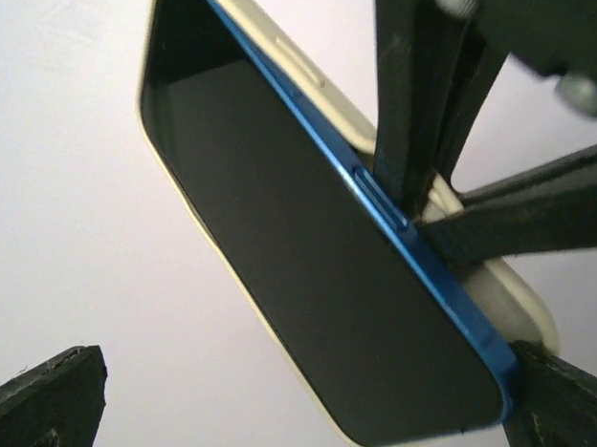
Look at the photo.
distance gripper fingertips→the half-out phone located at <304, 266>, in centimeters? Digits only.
3.4
